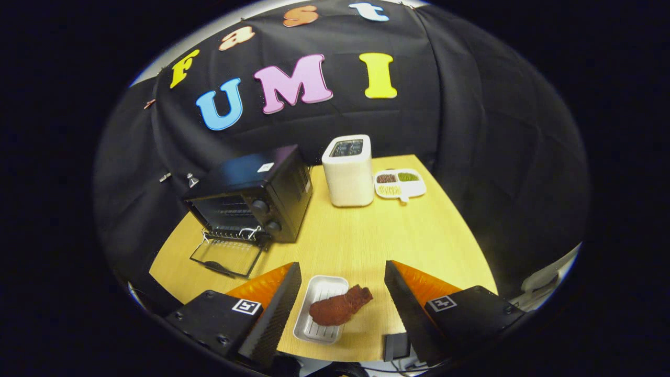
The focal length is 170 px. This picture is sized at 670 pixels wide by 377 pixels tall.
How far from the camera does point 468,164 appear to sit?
746mm

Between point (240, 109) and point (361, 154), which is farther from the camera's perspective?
point (240, 109)

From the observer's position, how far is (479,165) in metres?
0.68

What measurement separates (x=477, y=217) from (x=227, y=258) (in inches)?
47.30

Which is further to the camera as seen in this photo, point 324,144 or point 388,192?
point 324,144

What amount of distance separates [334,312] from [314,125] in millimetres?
830

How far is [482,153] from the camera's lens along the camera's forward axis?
62.9 cm

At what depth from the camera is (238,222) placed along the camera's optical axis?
434 millimetres

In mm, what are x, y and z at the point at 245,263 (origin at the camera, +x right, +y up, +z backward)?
(-229, -190, -341)

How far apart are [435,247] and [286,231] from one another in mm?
325

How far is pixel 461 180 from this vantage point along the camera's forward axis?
2.710 feet

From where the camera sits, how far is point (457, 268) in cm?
23.5

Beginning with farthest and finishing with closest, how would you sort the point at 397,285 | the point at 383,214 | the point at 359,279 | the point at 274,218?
1. the point at 383,214
2. the point at 274,218
3. the point at 359,279
4. the point at 397,285

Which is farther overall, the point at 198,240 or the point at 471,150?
the point at 471,150

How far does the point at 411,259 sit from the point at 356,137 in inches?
16.47

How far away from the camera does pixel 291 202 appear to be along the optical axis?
0.39 m

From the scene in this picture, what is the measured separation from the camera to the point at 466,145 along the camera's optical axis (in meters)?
0.70

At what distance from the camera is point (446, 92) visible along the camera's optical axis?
1.971 feet

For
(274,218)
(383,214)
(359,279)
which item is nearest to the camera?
(359,279)

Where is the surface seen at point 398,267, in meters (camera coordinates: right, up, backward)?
(0.047, -0.067, -0.122)

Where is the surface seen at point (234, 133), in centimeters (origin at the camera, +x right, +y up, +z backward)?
(-58.0, 38.8, -75.3)

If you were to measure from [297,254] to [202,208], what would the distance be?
0.35m

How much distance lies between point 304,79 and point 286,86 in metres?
0.10
